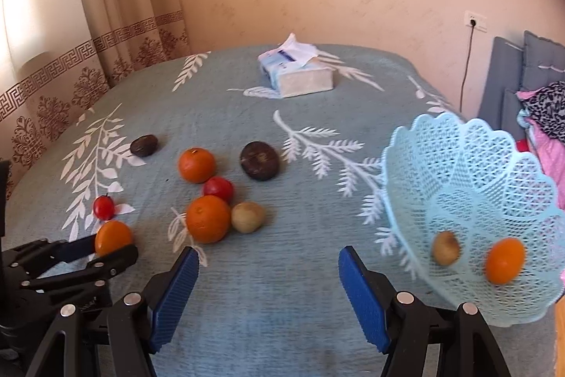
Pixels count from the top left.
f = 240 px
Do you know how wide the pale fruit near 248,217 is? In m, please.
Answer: 0.030
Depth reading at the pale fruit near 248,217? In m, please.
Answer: 0.191
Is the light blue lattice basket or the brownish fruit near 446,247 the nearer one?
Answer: brownish fruit
